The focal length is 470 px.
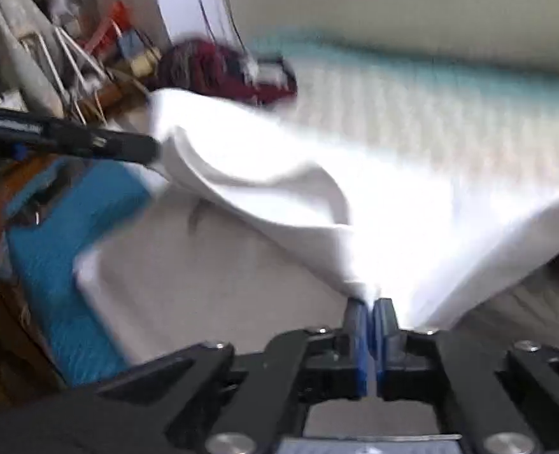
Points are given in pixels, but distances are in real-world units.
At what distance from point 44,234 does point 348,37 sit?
0.56 meters

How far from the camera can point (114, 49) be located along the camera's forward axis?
0.95 m

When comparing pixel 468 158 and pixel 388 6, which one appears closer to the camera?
pixel 468 158

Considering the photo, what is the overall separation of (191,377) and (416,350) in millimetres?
48

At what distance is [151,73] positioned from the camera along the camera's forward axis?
2.938 ft

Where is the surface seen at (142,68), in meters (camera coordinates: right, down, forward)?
(-0.290, -0.313, 0.907)

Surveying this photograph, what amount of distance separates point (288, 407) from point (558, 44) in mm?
576

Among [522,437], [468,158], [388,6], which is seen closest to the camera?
[522,437]

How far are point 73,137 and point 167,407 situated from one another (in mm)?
309

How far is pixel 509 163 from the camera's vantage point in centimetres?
36.0

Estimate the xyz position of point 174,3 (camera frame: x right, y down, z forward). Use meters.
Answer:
(-0.239, -0.460, 0.908)

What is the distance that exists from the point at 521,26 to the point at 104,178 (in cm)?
57.1

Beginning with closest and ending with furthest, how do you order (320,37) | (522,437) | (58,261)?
(522,437) → (58,261) → (320,37)

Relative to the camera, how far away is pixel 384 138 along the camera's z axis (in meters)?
0.45

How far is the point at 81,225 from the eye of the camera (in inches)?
20.19

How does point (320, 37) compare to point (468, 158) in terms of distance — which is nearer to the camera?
point (468, 158)

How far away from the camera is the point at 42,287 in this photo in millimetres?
439

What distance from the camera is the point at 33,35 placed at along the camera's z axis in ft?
2.65

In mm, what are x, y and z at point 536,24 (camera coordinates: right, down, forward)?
(307, -249, 480)

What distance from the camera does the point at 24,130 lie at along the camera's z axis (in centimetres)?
30.7

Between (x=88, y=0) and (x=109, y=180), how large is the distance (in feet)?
2.56

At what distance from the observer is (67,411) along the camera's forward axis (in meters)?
0.07

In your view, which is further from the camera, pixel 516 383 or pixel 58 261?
pixel 58 261
